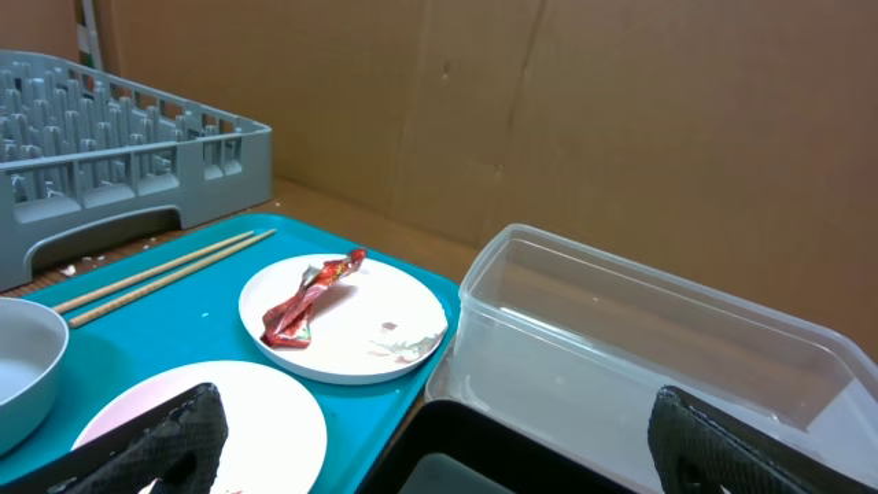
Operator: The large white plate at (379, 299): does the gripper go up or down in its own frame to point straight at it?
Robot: down
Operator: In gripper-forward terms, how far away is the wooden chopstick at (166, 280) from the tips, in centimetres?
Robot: about 28.6 centimetres
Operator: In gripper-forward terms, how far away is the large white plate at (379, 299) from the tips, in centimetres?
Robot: about 32.1 centimetres
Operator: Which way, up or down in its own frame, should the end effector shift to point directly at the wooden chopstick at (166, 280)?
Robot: down
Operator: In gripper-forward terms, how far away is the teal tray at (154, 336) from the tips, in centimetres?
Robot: about 21.4 centimetres
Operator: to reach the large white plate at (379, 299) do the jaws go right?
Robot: no
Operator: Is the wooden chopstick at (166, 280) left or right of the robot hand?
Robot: left
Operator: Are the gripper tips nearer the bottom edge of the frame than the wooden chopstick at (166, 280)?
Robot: yes
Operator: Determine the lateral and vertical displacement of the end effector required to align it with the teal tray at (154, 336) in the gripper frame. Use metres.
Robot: 0.224 metres left, 0.140 metres down
